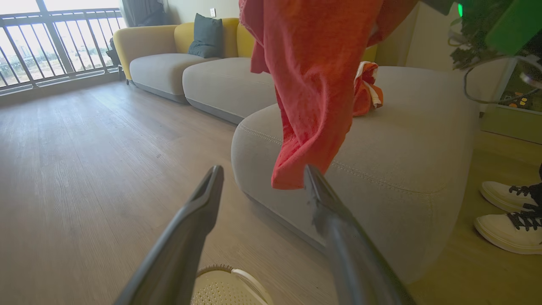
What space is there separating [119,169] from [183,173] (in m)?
0.356

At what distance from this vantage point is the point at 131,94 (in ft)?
7.325

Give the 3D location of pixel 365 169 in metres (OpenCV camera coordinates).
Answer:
(0.179, 0.042, 0.385)

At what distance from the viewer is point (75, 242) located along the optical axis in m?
0.666

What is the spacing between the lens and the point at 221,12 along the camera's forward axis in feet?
7.163

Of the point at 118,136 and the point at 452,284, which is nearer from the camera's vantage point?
the point at 452,284

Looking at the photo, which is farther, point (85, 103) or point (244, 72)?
point (85, 103)

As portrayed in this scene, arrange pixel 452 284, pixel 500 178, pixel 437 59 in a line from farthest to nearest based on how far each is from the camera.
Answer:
pixel 437 59 > pixel 500 178 > pixel 452 284

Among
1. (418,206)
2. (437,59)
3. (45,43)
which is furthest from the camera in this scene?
(45,43)

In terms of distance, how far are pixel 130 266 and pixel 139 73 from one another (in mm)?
2049

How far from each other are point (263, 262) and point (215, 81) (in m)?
1.076

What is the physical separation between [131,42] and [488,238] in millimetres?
3036

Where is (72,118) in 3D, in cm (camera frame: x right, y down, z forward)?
(-167.3, -24.2, 171.0)

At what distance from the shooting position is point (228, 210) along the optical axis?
761 millimetres

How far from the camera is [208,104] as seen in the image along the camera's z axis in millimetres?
1445

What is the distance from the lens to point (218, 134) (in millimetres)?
1310

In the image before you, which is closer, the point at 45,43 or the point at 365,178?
the point at 365,178

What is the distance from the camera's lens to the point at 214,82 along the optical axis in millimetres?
1311

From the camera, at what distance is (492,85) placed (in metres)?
1.196

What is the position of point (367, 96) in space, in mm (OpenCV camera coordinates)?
(236, -121, 496)

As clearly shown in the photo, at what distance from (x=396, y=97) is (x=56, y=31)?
382.5cm

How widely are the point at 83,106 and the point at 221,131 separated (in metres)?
1.676

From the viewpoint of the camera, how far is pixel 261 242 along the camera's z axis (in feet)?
2.100
